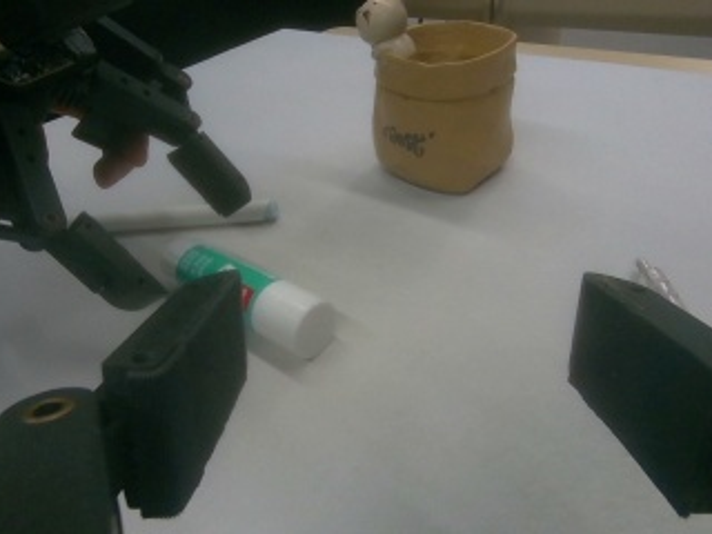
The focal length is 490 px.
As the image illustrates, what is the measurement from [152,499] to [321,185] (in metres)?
0.262

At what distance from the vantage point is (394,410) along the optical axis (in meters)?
0.180

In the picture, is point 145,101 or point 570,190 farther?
point 570,190

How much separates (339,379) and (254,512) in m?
0.057

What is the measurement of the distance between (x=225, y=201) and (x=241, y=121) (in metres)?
0.196

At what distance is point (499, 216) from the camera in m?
0.265

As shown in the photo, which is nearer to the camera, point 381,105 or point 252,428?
point 252,428

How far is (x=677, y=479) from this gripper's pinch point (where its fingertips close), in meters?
0.061

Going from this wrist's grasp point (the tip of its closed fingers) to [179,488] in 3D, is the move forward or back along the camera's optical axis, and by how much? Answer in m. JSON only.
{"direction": "back", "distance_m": 0.043}

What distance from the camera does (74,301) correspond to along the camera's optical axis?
0.841 ft

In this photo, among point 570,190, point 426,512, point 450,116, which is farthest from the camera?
point 570,190

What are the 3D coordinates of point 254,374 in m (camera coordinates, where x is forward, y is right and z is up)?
(0.203, -0.042, -0.045)

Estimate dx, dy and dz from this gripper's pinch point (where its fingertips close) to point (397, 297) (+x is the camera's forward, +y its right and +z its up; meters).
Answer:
(0.115, 0.009, -0.008)

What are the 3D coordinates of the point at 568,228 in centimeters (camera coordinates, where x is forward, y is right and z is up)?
(24.9, 11.1, 2.0)

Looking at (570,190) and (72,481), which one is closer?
(72,481)

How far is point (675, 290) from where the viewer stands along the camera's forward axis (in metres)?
0.205

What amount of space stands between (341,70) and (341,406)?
1.306ft

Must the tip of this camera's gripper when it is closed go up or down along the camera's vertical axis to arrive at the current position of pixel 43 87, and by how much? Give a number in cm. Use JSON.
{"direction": "up", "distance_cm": 7.4}

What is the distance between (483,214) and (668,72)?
25.0 centimetres

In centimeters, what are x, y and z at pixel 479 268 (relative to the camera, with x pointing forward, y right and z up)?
(23.5, 6.0, -0.1)

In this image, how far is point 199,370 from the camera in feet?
0.247

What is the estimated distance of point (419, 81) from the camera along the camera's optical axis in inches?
9.82

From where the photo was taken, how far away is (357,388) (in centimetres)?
19.0

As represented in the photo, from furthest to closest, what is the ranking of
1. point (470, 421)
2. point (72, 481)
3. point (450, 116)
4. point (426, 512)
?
point (450, 116) > point (470, 421) > point (426, 512) > point (72, 481)

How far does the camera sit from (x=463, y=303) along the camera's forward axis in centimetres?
21.8

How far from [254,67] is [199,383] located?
526 mm

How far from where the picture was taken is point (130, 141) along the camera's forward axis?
0.228m
